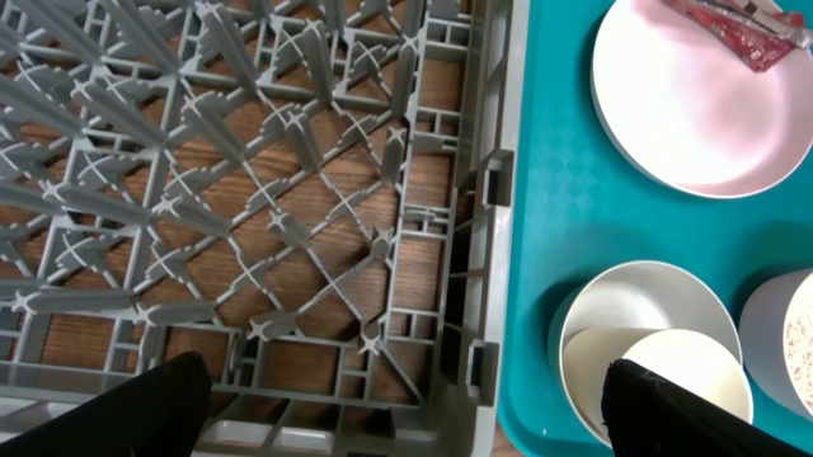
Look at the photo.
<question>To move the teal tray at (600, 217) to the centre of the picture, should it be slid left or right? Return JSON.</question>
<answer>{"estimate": "left"}</answer>
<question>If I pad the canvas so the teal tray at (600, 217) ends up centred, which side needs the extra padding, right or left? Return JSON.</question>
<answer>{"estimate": "right"}</answer>
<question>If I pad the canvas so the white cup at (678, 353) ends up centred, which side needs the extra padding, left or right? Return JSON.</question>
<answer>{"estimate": "right"}</answer>
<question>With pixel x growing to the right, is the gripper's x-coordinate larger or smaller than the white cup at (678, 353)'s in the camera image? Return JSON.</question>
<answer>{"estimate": "smaller"}</answer>
